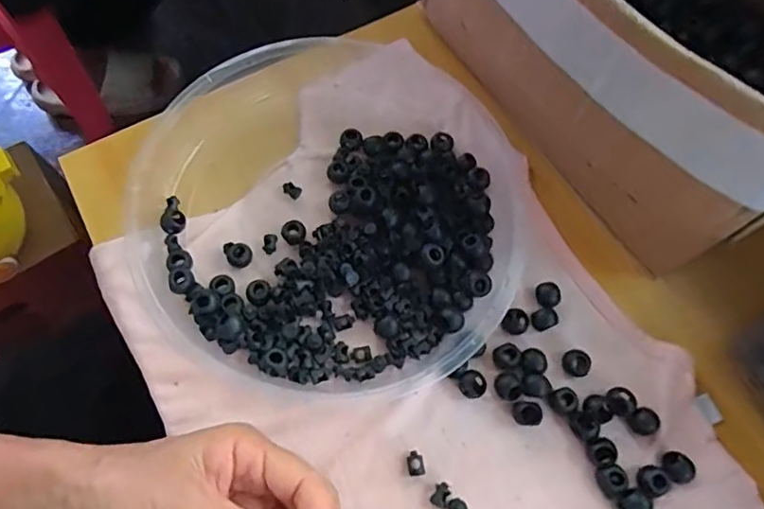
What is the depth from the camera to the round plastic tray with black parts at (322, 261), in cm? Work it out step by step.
Edges: (127, 216), (525, 216)
True size across the view ~ 26.0 cm
Size in pixels = 525 - 127 = 398 px
Focal length ~ 550 px
Depth = focal length * true size / size in pixels = 550 * 26.0 / 398 = 35.9 cm
